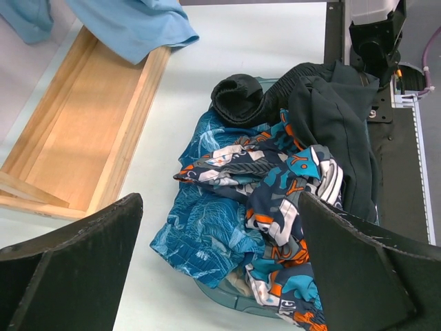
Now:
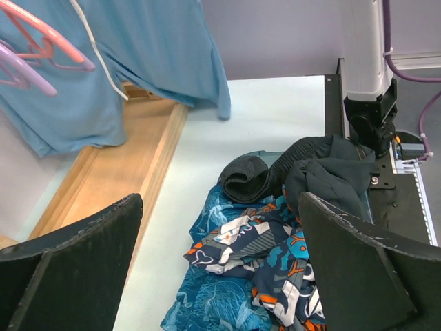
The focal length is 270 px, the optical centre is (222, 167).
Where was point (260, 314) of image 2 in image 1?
[253, 236]
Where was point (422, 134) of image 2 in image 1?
[425, 68]
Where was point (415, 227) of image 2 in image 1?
[408, 160]
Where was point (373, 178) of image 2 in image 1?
[372, 111]
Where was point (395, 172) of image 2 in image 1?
[393, 106]
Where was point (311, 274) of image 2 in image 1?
[311, 191]
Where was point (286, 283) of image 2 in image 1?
[284, 201]
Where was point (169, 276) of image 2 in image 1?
[157, 206]
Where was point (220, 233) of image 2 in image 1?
[212, 157]
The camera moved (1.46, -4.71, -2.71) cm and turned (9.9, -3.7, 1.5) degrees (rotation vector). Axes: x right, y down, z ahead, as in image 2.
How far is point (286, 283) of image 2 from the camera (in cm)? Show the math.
Match in image 1: (284, 201)
Lens distortion: small
With the camera's turn undone = (284, 201) rotated by (-9.9, 3.7, -1.5) degrees = (307, 249)
Disparity in y = 249 − 283 = -34 px
Pixels from centre = 249 − 167 = 82 px
Depth = (focal length × move down − pixels from centre × move ahead) ÷ disparity = (270 × (-4.71) − 82 × (-2.71)) ÷ (-34) = (-1271.7 − (-222.22)) ÷ (-34) = -1049.48 ÷ (-34) = 30.9 cm
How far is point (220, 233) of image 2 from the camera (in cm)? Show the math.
Match in image 1: (212, 157)
Lens distortion: small
With the camera's turn undone = (212, 157) rotated by (-9.9, 3.7, -1.5) degrees = (230, 204)
Disparity in y = 204 − 233 = -29 px
Pixels from centre = 204 − 167 = 37 px
Depth = (focal length × move down − pixels from centre × move ahead) ÷ disparity = (270 × (-4.71) − 37 × (-2.71)) ÷ (-29) = (-1271.7 − (-100.27)) ÷ (-29) = -1171.43 ÷ (-29) = 40.4 cm
